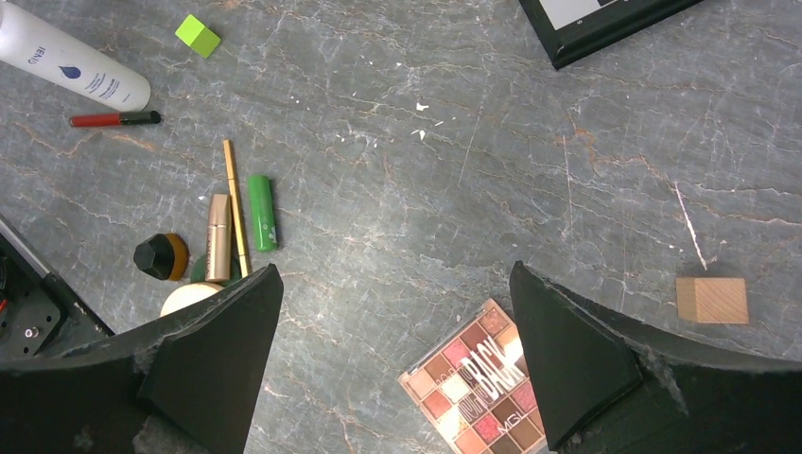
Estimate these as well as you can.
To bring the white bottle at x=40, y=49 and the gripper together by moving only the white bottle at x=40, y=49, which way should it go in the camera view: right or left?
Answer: right
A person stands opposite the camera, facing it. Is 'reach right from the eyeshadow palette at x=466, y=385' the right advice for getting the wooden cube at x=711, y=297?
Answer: no
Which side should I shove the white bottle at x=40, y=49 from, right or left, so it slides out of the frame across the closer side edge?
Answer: right
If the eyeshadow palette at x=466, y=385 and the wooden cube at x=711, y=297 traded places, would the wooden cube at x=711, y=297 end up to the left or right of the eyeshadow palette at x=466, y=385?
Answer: left
